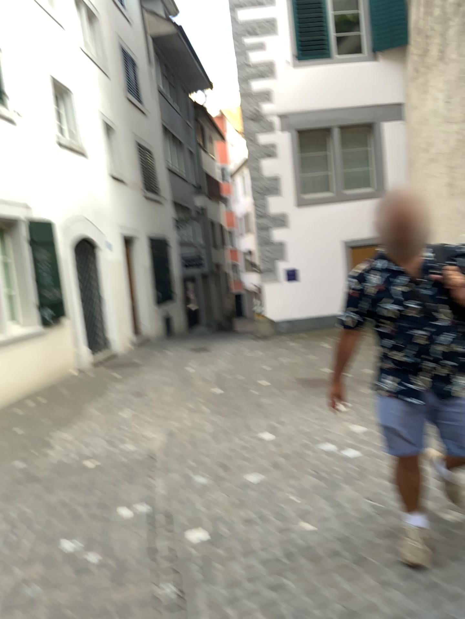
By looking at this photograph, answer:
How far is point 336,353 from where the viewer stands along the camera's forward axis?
8.25 feet

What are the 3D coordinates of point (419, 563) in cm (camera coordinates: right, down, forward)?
(82, 115, 226)

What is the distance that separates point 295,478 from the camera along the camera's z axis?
3.39 m

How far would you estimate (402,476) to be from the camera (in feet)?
9.92

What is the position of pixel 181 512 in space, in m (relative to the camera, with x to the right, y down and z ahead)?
(-0.31, 1.30, 3.20)

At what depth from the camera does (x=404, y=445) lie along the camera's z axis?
2.26m

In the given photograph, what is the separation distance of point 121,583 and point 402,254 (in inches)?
80.9

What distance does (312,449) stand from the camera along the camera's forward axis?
3.85m

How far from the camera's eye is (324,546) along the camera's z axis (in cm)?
254

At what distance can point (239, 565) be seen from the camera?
8.22 feet

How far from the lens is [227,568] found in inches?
98.7

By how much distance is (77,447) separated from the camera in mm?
4828

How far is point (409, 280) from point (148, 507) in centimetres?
224

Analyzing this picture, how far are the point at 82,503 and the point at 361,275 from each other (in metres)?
2.50

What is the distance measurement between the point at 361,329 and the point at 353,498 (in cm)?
117

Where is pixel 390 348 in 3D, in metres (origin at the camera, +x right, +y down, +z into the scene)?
(0.71, 0.20, 2.31)
